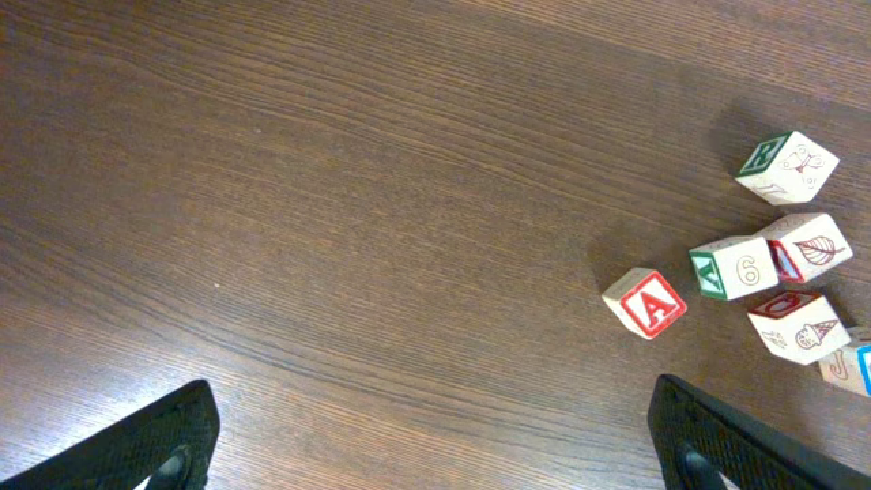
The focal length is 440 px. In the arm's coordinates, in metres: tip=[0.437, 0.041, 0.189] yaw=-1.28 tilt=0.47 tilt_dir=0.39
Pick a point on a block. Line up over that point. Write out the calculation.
Block: at (787, 169)
Spot straight below the gripper: (450, 302)
Gap right in the picture ≈ 0.193 m
Gap up in the picture ≈ 0.082 m
Picture right, in the arm's axes = (cos(yaw), sin(yaw)) = (cos(-1.28), sin(-1.28)) = (0.287, -0.958)
Picture up, in the arm's axes = (-sin(yaw), cos(yaw)) = (0.958, 0.287)
Move = gap right · picture right + gap up · picture up = 0.193 · (0.287, -0.958) + 0.082 · (0.958, 0.287) = (0.134, -0.161) m
New position = tip + move = (0.437, 0.041) + (0.134, -0.161) = (0.571, -0.120) m
Distance to move = √(0.134² + (-0.161)²) = 0.209 m
Already lined up (within 0.02 m)? 0.209 ≥ 0.02, so no
